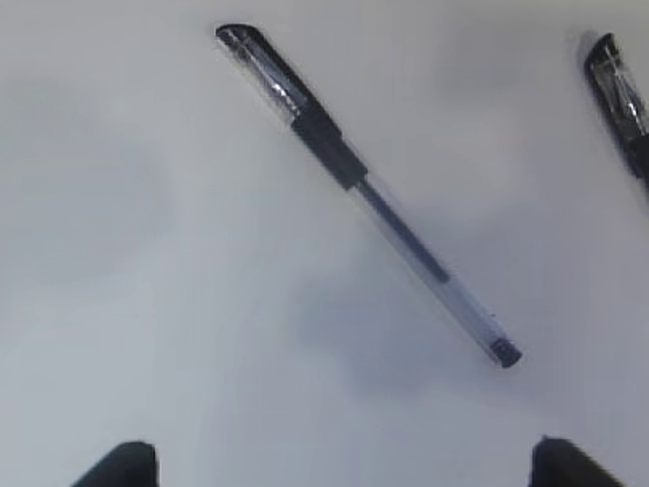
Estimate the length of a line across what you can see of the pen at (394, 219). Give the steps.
True size ≈ 15.0 cm
Edge pixels: (228, 24), (515, 361)
Size in pixels = √((515 − 228)² + (361 − 24)²) = 443 px
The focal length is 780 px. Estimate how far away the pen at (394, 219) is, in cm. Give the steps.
Distance from the camera = focal length × true size / size in pixels = 780 × 15.0 / 443 = 26.4 cm
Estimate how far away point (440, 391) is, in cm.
27.2
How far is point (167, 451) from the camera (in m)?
0.255
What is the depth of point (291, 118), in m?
0.265
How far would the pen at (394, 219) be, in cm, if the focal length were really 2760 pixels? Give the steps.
Distance from the camera = focal length × true size / size in pixels = 2760 × 15.0 / 443 = 93.5 cm
